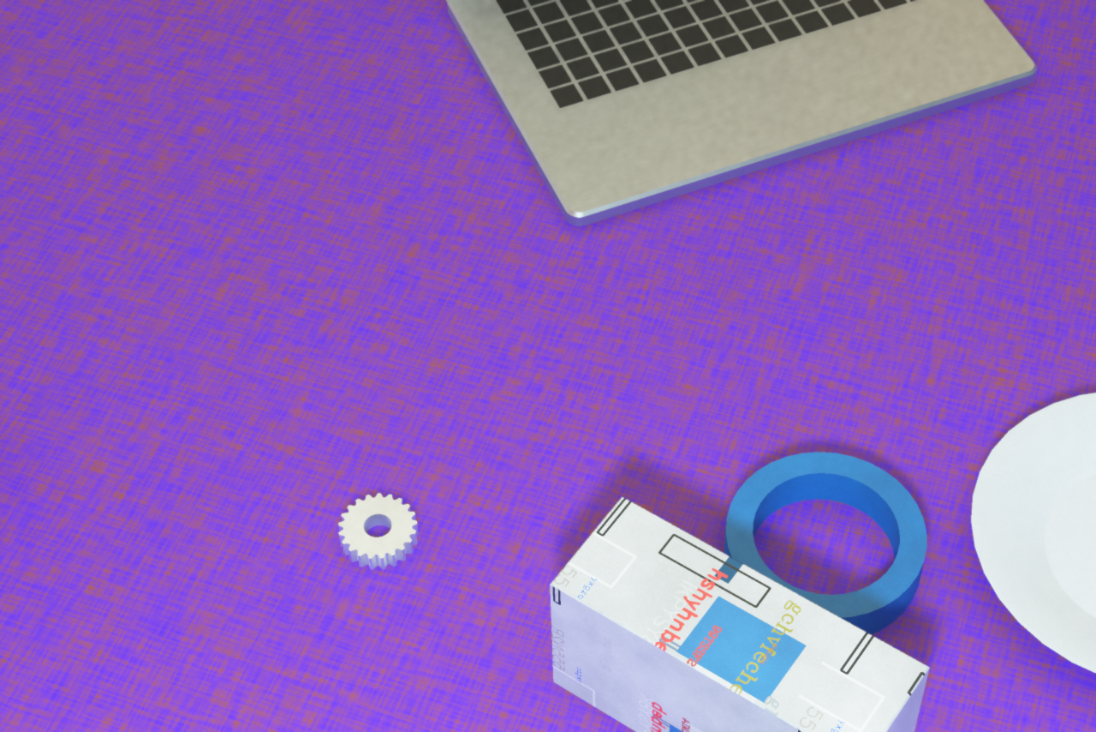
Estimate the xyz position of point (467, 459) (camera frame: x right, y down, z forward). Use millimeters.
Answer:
(-44, 51, 1142)

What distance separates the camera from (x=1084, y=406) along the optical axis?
113.2 cm

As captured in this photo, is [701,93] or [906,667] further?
[701,93]

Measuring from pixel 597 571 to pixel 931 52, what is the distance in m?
0.498

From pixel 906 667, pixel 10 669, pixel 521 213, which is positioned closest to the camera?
pixel 906 667

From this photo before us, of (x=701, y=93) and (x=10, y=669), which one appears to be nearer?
(x=10, y=669)

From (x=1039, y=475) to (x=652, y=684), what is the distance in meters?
0.266

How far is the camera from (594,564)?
3.239 ft

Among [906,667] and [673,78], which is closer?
[906,667]

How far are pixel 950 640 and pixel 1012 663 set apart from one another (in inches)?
1.29

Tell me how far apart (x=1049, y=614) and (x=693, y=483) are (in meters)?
0.200

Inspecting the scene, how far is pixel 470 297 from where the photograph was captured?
1215mm

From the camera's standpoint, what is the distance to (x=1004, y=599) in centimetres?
105.4

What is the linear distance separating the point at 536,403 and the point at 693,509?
112 millimetres

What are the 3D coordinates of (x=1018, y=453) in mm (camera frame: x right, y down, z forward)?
(253, 47, 1116)

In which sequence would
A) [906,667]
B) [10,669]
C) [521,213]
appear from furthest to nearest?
[521,213] > [10,669] > [906,667]

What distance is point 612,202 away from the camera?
124.4 centimetres

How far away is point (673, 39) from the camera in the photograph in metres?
1.331

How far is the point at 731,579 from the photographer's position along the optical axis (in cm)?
98.1

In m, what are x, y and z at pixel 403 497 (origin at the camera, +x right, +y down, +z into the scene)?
(-0.078, 0.071, 1.126)

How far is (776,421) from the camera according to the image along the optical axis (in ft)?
3.785

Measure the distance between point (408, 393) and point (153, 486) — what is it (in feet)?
0.492

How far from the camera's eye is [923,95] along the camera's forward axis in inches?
51.01
